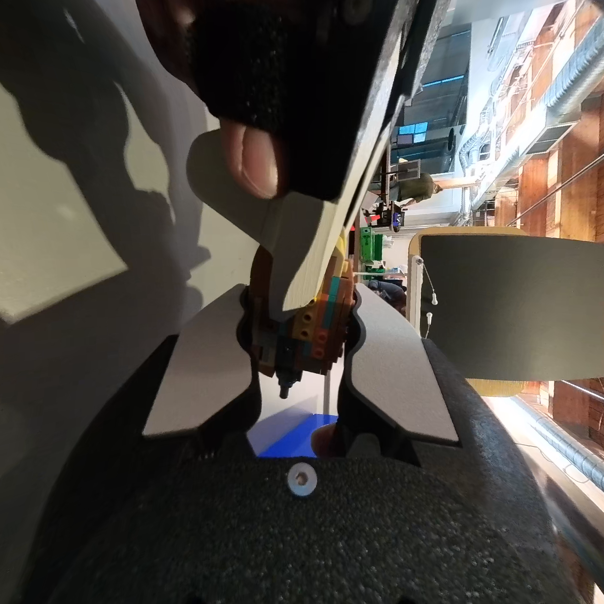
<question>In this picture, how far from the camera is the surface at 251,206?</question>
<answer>The surface at 251,206 sits about 86 millimetres away.</answer>
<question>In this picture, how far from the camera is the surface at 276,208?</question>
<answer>The surface at 276,208 sits about 83 millimetres away.</answer>
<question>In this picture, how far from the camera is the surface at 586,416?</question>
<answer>The surface at 586,416 sits about 3324 millimetres away.</answer>
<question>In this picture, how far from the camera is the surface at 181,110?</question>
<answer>The surface at 181,110 sits about 147 millimetres away.</answer>
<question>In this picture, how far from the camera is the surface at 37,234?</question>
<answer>The surface at 37,234 sits about 90 millimetres away.</answer>
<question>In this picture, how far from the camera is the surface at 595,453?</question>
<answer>The surface at 595,453 sits about 2431 millimetres away.</answer>
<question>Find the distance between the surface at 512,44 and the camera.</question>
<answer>4103 millimetres, roughly.</answer>
